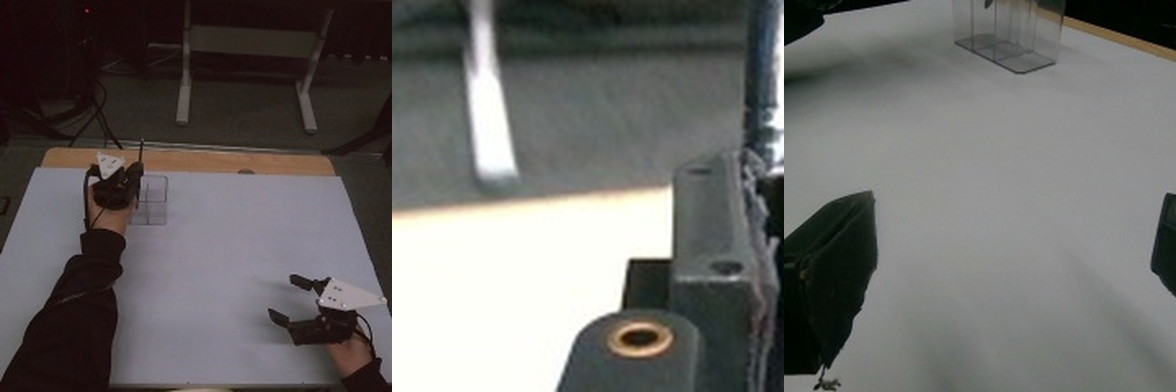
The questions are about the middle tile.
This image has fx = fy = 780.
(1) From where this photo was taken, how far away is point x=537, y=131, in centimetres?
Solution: 154.4
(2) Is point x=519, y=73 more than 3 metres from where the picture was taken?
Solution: Nope.
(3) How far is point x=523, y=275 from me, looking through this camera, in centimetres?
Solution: 29.1
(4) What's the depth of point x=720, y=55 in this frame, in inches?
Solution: 72.0
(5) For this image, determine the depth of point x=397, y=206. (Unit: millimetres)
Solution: 1359
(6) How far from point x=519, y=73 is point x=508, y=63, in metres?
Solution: 0.044
